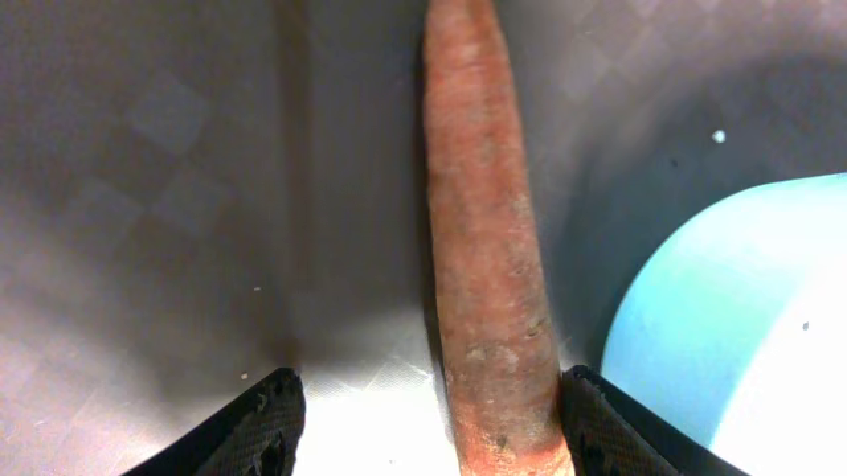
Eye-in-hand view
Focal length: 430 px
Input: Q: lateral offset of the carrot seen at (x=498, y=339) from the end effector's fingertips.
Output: 0.6 inches right
